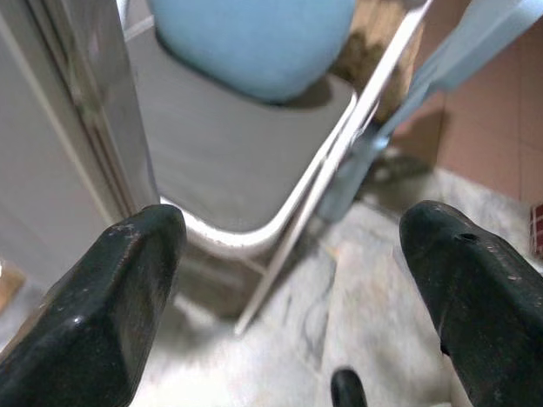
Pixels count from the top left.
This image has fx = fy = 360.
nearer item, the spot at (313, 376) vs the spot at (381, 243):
spot at (313, 376)
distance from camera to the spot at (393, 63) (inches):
18.2
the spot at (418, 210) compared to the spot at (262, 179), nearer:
spot at (418, 210)
